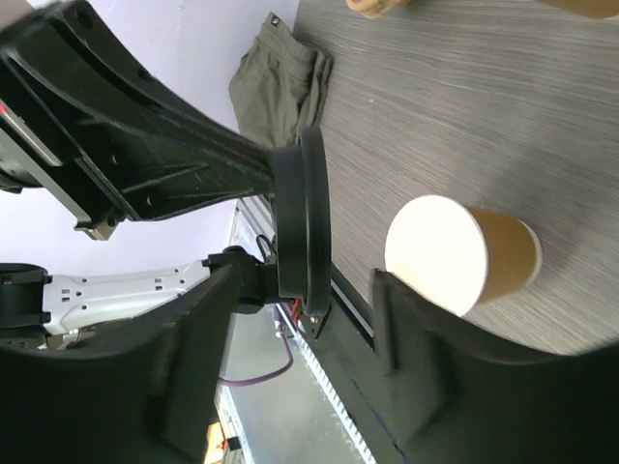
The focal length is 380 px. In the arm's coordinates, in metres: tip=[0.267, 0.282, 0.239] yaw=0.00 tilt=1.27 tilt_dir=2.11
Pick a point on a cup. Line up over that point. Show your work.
Cup: at (465, 256)
Where the gripper would land: (303, 277)
Error right in the image ≈ -0.025 m (measured in the arm's xy plane; from this camera angle, the point appears right of the landing spot)
Error up in the image ≈ 0.011 m
Image right, in the arm's axes = (cos(yaw), sin(yaw)) = (cos(0.00), sin(0.00)) = (1.000, 0.000)
Image up, in the arm's axes = (-sin(yaw), cos(yaw)) = (0.000, 1.000)
Move = error right × image right + error up × image up = -0.025 × (1.000, 0.000) + 0.011 × (0.000, 1.000) = (-0.025, 0.011) m
Goal = tip + move = (0.267, 0.282) + (-0.025, 0.011) = (0.242, 0.293) m
Distance to move = √((-0.025)² + 0.011²) = 0.027 m
Lined up before the move (within 0.02 m)? 0.027 ≥ 0.02, so no
